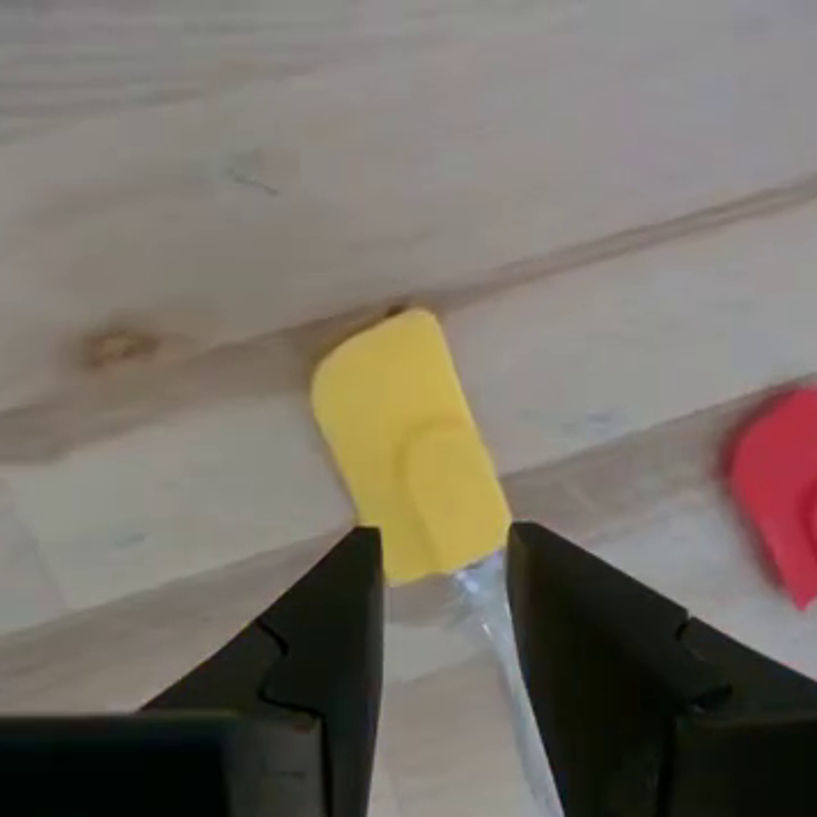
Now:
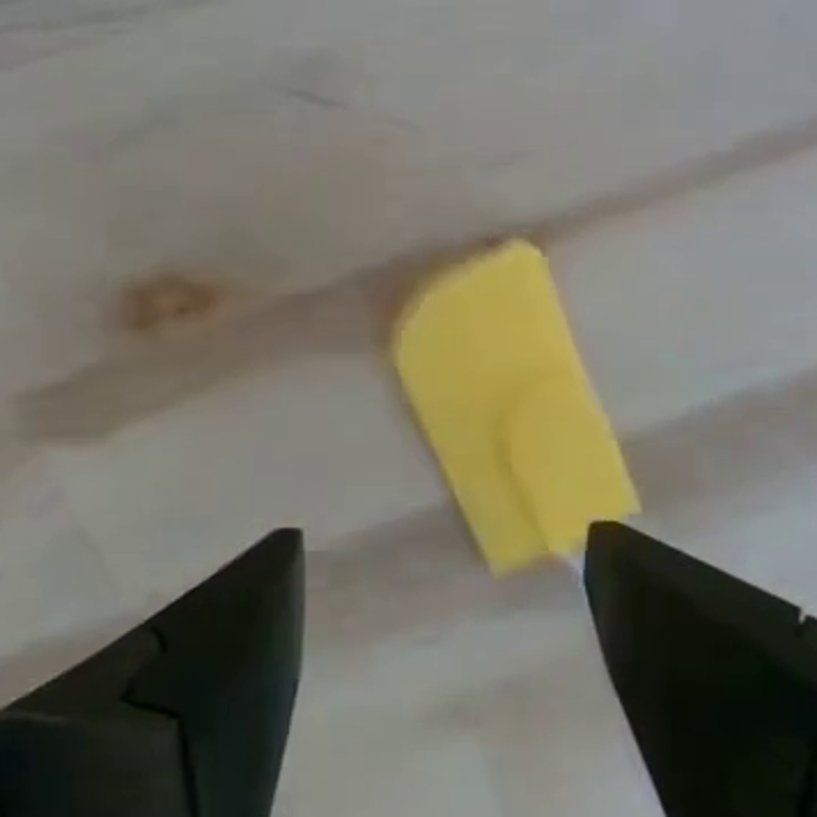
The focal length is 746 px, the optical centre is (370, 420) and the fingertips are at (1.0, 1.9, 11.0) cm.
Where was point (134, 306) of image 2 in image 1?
[87, 348]
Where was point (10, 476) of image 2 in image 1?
out of view
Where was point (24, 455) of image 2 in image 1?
out of view
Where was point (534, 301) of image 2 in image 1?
[431, 360]
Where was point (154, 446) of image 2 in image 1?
[99, 470]
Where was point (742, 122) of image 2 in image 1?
[611, 216]
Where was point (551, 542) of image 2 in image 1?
[442, 562]
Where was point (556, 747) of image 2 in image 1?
[446, 753]
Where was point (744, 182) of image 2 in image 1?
[611, 265]
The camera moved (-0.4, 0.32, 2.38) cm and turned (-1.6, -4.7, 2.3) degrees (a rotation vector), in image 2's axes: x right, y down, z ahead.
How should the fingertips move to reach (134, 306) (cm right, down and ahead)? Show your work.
Match in image 1: (87, 348)
Lens distortion: small
Without the rotation = (87, 348) rotated by (1.6, 4.7, -2.3) degrees = (151, 339)
Disparity in y = 339 − 306 = 33 px
Pixels from centre = 339 − 420 = -81 px
Depth = (focal length × move down − pixels from centre × move ahead) / disparity = (746 × 0.32 − (-81) × 2.38) / 33 = (238.72 − (-192.78)) / 33 = 431.5 / 33 = 13.1 cm
Right of the camera = (x − centre x) × depth / focal length = (134 − 370) × 13.1 / 746 = -4.1 cm
Down from the camera = (y − centre y) × depth / focal length = (306 − 420) × 13.1 / 746 = -2.0 cm
From the fingertips = (right, down, depth) − fingertips = (-4.1, -2.0, 13.1) − (1.0, 1.9, 11.0) = (-5.1, -3.9, 2.1) cm
Is that point where the fingertips would close? no
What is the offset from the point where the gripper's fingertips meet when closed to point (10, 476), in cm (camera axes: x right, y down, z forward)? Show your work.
Match in image 1: out of view, so can't triangulate
Depth ≈ 13.6 cm
Right of the camera = (x − centre x) × depth / focal length = (10 − 370) × 13.6 / 746 = -6.6 cm
Down from the camera = (y − centre y) × depth / focal length = (476 − 420) × 13.6 / 746 = 1.0 cm
From the fingertips = (right, down, depth) − fingertips = (-6.6, 1.0, 13.6) − (1.0, 1.9, 11.0) = (-7.6, -0.9, 2.6) cm
Is that point where the fingertips would close? no
